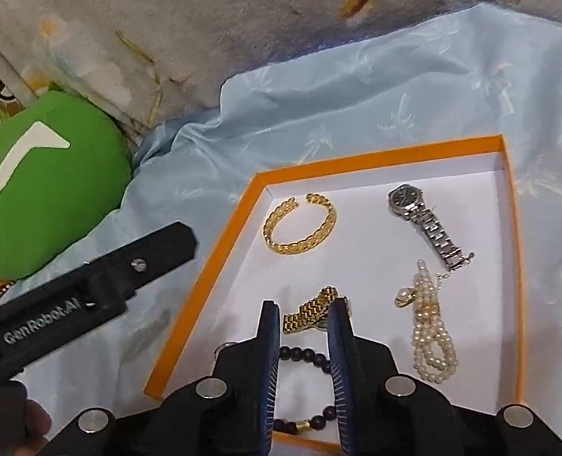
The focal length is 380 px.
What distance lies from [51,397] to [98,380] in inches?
2.80

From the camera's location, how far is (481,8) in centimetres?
26.7

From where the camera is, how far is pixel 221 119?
0.43 metres

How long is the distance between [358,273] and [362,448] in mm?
190

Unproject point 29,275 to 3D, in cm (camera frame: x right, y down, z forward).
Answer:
(-39.8, 7.6, 51.4)

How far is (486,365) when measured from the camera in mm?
164

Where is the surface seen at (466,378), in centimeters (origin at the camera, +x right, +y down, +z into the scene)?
(9.1, 7.5, 16.5)

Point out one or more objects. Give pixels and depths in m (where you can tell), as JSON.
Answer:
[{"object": "gold watch", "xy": [312, 308], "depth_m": 0.227}, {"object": "green cushion", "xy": [40, 180], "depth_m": 0.498}, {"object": "silver watch", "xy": [431, 224], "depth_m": 0.233}, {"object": "gold bangle", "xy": [299, 224]}, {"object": "pearl necklace", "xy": [431, 330]}]

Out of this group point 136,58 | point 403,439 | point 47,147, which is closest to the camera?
point 403,439

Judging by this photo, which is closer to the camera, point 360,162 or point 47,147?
point 360,162

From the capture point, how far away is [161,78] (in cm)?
48.7

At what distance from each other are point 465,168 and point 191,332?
8.86 inches

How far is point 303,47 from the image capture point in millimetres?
398

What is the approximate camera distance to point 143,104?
20.94 inches

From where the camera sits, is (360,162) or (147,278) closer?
(147,278)

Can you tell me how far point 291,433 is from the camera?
0.18 meters

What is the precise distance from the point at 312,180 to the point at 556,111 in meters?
0.20

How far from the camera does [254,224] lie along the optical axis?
1.049 feet
